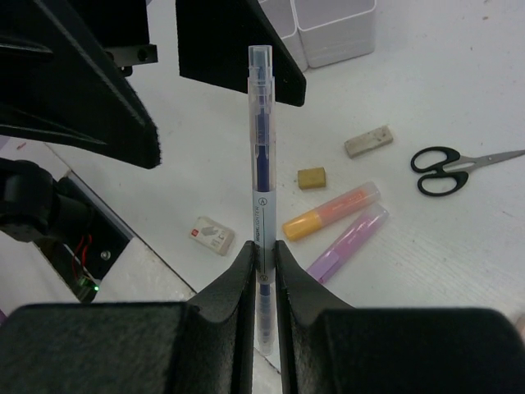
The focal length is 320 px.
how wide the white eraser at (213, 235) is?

Roughly 33 mm

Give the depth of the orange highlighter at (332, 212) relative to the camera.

Roughly 369 mm

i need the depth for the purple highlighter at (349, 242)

Roughly 360 mm

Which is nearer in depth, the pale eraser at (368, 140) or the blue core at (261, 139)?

The blue core

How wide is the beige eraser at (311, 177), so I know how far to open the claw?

Roughly 33 mm

